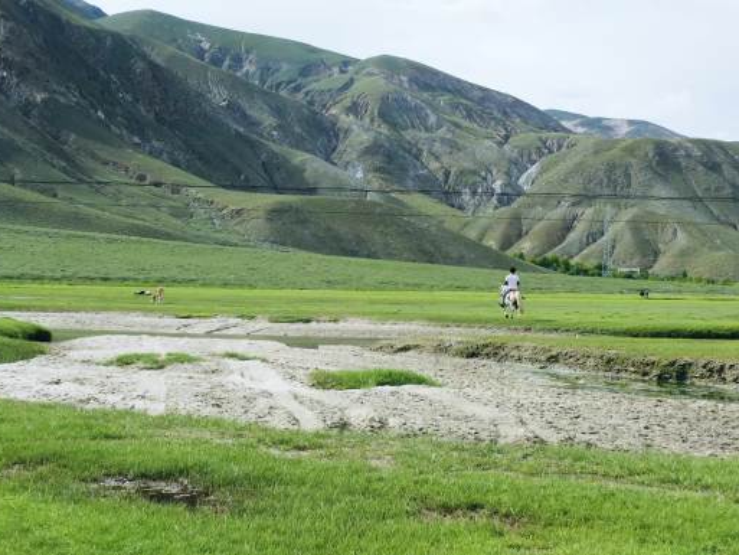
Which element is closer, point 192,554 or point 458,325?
point 192,554

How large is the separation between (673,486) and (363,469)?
17.3 ft

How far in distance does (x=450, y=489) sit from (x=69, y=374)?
64.3ft

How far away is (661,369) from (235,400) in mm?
20783

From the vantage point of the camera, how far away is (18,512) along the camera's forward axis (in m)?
12.4

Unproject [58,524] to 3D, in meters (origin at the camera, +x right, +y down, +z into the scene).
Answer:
(-4.23, 3.35, 11.96)

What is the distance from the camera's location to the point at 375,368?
110ft

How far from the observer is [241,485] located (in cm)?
1400

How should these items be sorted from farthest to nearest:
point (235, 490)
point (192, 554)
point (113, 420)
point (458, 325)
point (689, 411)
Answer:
point (458, 325) → point (689, 411) → point (113, 420) → point (235, 490) → point (192, 554)

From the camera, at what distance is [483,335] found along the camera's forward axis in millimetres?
51118

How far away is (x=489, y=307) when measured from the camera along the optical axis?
3125 inches

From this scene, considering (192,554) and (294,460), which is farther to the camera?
(294,460)

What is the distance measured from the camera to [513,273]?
5534 centimetres

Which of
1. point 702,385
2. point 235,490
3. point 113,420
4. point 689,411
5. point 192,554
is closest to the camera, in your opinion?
point 192,554

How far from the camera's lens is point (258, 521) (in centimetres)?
1221

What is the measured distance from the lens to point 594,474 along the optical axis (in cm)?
1537

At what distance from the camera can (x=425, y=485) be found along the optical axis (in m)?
13.9

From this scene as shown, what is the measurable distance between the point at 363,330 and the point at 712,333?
22061 mm

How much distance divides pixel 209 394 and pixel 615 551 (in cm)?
1688

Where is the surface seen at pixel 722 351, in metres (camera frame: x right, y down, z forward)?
(16.34, 3.41, 39.51)

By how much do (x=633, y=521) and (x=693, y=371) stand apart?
87.2ft

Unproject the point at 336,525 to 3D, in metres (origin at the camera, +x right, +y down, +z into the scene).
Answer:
(-0.46, 3.44, 12.04)

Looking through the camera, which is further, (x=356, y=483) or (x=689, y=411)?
(x=689, y=411)
